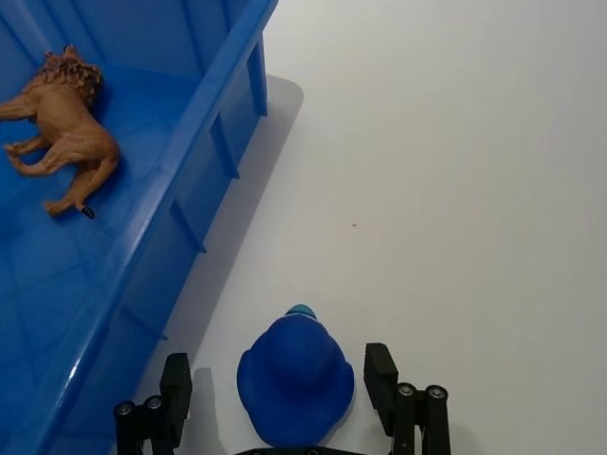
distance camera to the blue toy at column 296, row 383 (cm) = 15.2
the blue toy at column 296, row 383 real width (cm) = 4.5
